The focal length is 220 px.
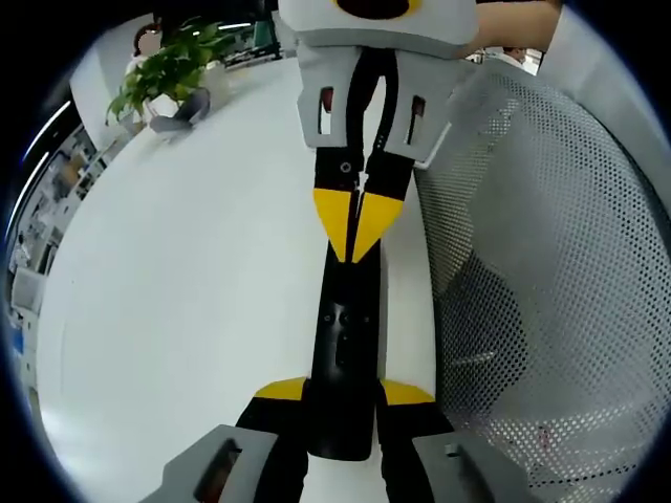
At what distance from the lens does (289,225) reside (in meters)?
0.185

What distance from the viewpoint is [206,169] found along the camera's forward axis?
0.242m

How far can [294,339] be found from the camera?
142 mm

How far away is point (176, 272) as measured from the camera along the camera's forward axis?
167 millimetres

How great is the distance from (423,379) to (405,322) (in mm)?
41

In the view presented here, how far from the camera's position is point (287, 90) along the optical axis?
0.391m

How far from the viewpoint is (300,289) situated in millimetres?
158

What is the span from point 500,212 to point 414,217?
0.262ft

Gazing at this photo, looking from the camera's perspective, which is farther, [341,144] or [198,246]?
[198,246]

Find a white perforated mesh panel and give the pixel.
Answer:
(566,314)

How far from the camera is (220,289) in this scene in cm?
15.9

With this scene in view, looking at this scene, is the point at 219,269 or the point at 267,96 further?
the point at 267,96

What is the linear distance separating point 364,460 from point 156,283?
0.775 ft

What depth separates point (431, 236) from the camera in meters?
0.203

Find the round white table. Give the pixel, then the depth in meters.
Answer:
(189, 314), 0.149 meters

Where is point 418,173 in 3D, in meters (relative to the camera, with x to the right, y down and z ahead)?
(0.079, -0.109, 0.220)

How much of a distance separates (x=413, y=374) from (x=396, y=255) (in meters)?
0.088

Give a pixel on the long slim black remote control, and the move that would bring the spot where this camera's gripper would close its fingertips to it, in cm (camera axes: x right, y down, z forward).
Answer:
(344, 357), offset (0.1, -0.1, -0.4)

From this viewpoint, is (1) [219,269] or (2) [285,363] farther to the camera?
(1) [219,269]

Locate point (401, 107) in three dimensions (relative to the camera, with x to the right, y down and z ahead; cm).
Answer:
(2.7, -8.2, 8.7)
